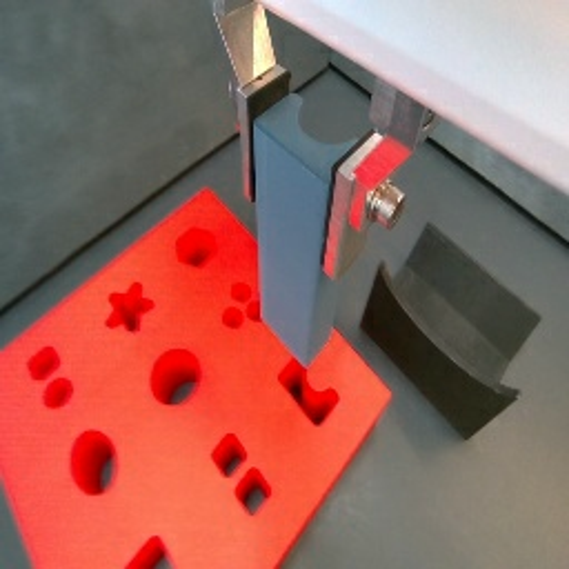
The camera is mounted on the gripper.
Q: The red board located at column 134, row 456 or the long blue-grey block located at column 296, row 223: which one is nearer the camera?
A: the long blue-grey block
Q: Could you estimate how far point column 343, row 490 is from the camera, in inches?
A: about 10.8in
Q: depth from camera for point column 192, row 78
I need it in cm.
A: about 41.7cm
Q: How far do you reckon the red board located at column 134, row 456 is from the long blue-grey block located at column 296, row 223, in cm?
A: about 18.1cm
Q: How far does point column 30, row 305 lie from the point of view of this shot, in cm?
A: about 34.2cm
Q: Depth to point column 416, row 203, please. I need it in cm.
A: about 41.9cm
